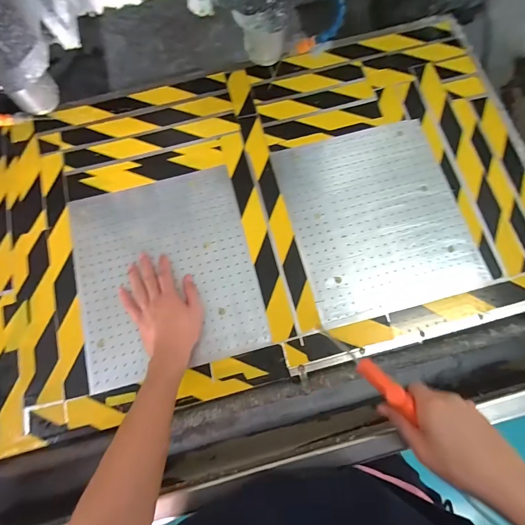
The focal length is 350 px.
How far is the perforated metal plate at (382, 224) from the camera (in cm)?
60.6
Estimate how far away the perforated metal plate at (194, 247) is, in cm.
58.6
